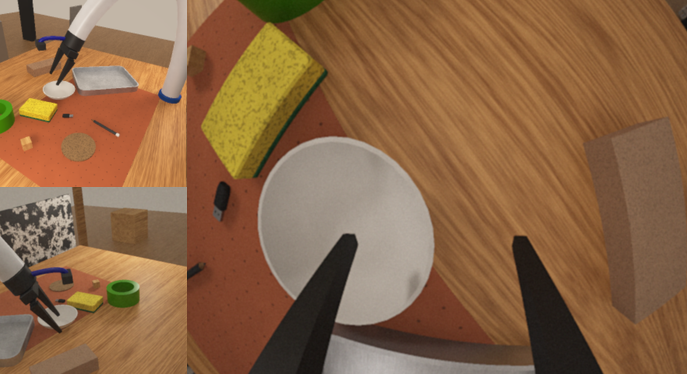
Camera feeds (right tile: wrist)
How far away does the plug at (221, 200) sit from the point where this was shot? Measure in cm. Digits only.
16.5

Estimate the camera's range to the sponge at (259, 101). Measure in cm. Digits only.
13.9

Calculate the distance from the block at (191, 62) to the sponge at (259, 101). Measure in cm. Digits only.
14.4

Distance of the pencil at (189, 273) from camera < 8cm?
no

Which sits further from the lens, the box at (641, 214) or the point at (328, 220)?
point at (328, 220)

